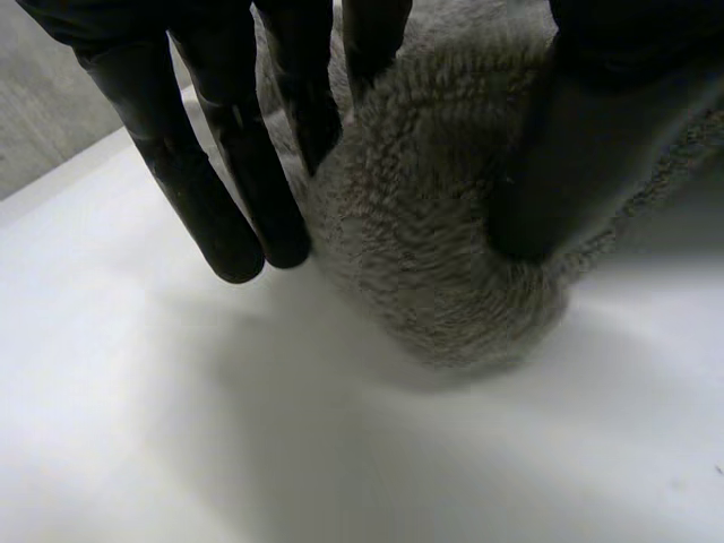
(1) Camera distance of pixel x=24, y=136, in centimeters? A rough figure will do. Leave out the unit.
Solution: 53
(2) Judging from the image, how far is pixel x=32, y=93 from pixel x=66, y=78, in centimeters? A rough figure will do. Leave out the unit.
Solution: 4
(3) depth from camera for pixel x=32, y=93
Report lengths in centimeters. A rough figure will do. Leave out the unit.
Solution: 53
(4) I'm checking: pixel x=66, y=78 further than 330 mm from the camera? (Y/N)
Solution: Y.
